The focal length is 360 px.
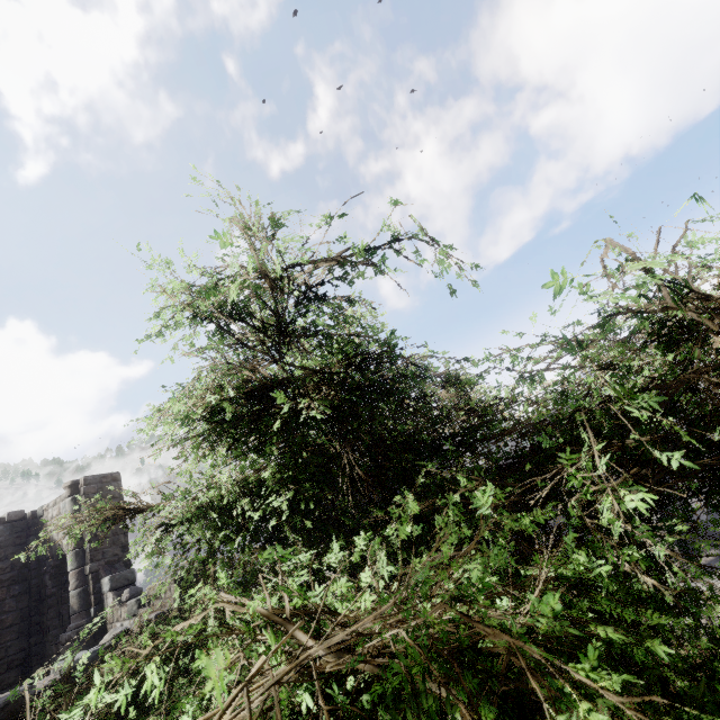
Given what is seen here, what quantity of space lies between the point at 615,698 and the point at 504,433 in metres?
2.62

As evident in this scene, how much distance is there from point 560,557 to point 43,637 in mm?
20128

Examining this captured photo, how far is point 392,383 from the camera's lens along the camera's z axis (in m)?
4.59

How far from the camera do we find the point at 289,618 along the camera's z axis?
1.80 meters

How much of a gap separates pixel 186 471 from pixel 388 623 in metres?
3.00

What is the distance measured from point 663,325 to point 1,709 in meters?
12.4

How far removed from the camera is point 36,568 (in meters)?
14.7

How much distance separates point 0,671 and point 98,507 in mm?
15760

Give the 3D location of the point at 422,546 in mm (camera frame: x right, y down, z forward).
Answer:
(766, 2283, 4414)

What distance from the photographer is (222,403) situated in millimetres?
3523

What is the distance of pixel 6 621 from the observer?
13.6 meters

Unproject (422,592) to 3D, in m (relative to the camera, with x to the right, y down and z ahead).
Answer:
(0.19, 0.69, 1.07)

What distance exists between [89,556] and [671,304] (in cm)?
1685

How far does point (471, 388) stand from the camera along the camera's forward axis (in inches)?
399

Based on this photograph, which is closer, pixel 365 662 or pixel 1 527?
pixel 365 662

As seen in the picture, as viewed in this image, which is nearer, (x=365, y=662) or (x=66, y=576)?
(x=365, y=662)

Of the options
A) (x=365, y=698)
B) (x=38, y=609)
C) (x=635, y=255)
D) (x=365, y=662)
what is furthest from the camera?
(x=38, y=609)

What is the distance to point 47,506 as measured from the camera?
15008 mm

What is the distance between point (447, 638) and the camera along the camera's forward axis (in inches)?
44.4

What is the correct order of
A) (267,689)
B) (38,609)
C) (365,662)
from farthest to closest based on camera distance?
(38,609), (365,662), (267,689)

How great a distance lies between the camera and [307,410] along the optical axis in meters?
3.64

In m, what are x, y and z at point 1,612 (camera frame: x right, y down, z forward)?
(-13.58, 9.57, 13.64)

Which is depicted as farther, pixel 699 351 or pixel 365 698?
pixel 365 698
